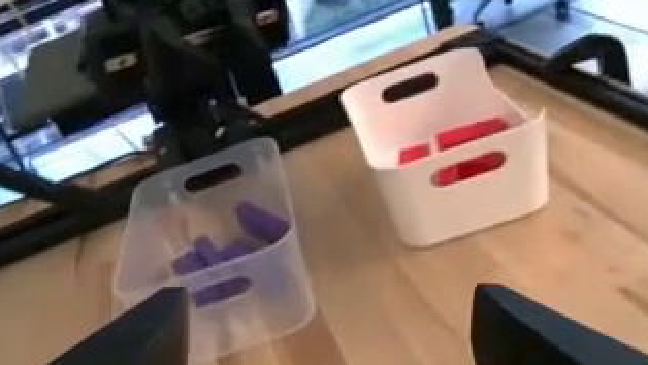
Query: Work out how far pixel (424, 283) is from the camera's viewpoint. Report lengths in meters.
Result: Roughly 0.510 m from the viewpoint.
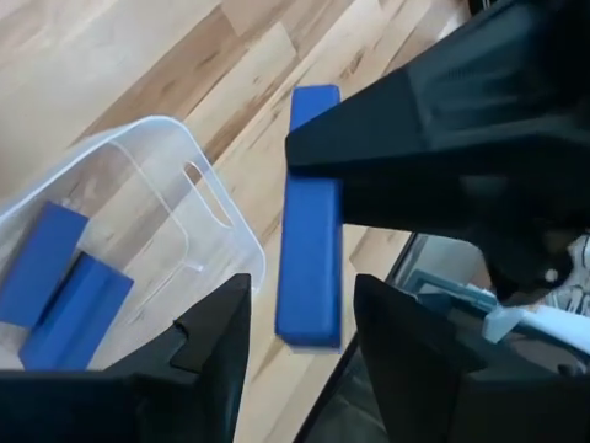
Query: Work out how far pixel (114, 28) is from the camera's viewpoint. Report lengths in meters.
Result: Roughly 0.261 m from the viewpoint.
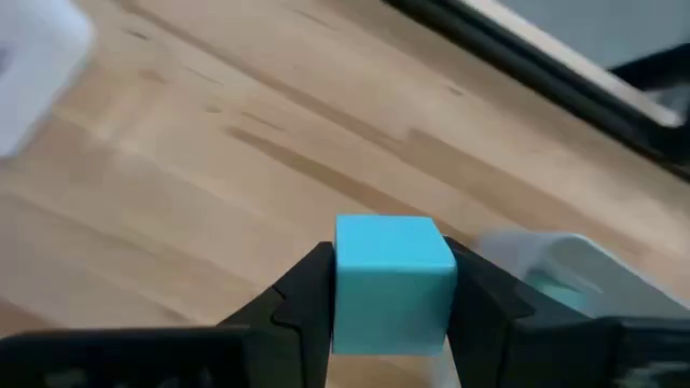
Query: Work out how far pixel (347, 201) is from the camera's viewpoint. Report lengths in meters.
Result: Roughly 0.267 m from the viewpoint.
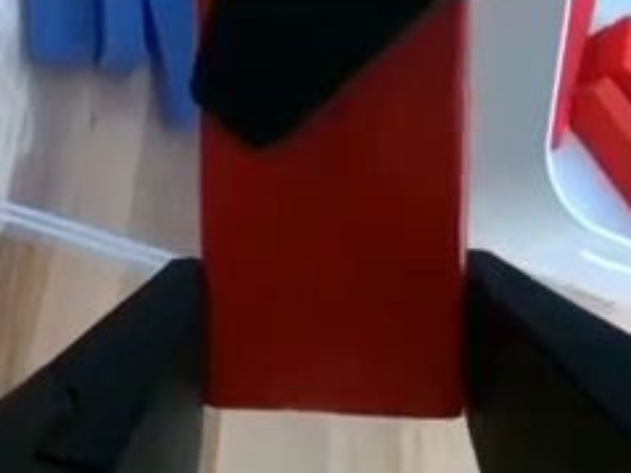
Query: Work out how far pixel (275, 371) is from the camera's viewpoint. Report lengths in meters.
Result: Roughly 0.101 m from the viewpoint.
